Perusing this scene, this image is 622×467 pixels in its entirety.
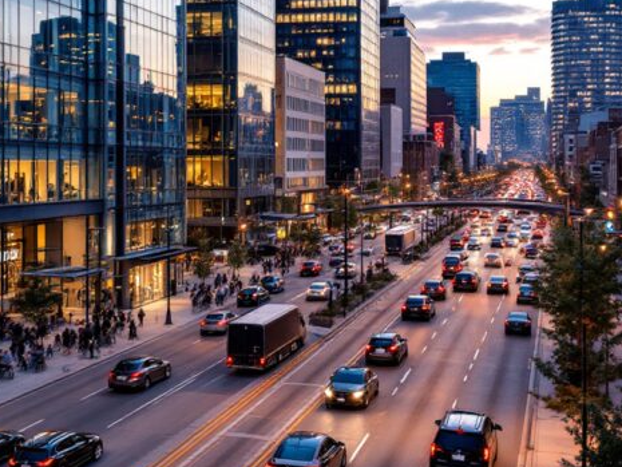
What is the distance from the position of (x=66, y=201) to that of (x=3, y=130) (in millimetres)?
8850

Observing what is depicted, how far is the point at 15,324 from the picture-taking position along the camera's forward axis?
5303cm

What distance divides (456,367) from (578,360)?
1535cm

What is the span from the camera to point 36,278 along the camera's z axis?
207 ft

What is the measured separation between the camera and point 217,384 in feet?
134

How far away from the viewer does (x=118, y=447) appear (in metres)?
30.3

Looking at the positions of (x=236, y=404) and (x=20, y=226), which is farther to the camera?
(x=20, y=226)

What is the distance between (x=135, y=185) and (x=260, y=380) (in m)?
37.0

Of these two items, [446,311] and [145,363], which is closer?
[145,363]

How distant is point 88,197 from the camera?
2767 inches

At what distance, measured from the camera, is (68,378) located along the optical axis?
142ft

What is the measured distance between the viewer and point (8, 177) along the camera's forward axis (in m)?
60.9

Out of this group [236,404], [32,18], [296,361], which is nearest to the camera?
[236,404]

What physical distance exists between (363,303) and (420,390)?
1163 inches

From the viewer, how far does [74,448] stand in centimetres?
2716

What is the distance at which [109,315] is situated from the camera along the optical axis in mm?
56052

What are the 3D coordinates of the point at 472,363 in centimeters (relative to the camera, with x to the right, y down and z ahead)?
(853, 687, 4624)

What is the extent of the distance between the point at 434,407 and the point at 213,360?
14790mm

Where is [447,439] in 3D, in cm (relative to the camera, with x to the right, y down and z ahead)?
(419, 637, 2695)

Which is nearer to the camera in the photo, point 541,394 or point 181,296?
point 541,394

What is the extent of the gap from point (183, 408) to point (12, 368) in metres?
12.5

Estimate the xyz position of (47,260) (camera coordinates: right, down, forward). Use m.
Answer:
(-21.36, 2.18, 68.46)

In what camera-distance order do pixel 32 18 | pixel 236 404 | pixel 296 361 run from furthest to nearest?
1. pixel 32 18
2. pixel 296 361
3. pixel 236 404
